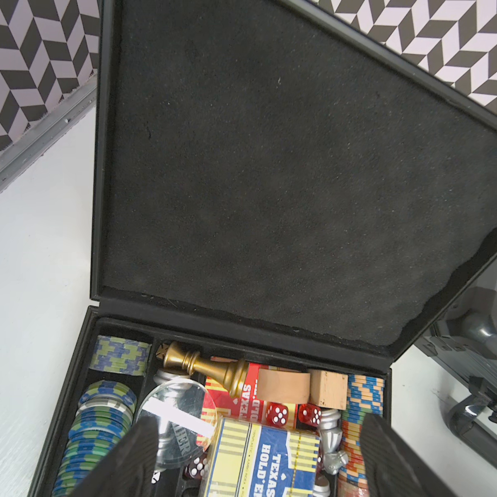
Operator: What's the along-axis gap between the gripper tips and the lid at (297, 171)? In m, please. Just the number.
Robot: 0.124
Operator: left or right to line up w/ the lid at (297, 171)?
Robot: right
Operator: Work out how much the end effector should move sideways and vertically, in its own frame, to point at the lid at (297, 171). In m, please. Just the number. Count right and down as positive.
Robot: [0.044, -0.050]
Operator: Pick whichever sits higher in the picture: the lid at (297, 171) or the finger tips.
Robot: the lid at (297, 171)
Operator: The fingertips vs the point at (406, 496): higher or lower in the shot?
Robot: higher
